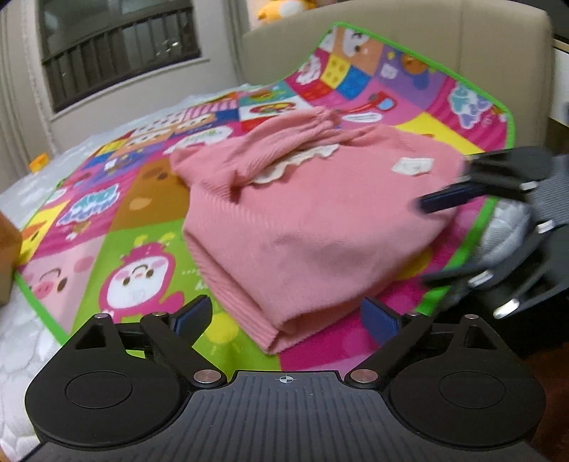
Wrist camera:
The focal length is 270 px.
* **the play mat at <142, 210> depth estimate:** 31 cm
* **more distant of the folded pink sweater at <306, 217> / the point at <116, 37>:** The point at <116, 37>
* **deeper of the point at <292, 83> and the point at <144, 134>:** The point at <292, 83>
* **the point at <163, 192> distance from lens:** 34 cm
